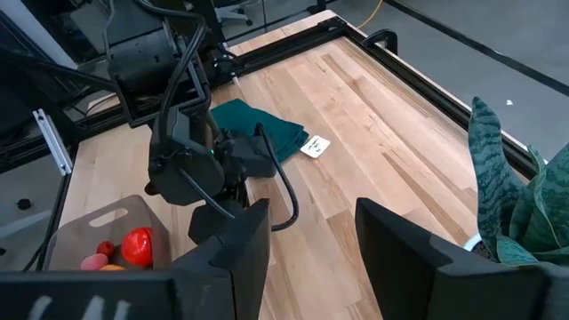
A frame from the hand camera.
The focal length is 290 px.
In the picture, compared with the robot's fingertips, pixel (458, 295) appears lower.
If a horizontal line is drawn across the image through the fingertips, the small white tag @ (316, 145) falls above it.
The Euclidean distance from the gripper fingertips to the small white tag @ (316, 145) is 41.8 centimeters.
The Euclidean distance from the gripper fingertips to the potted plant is 20.8 centimeters.
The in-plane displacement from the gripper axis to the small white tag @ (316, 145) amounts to 3.7 centimeters right and 10.4 centimeters down.
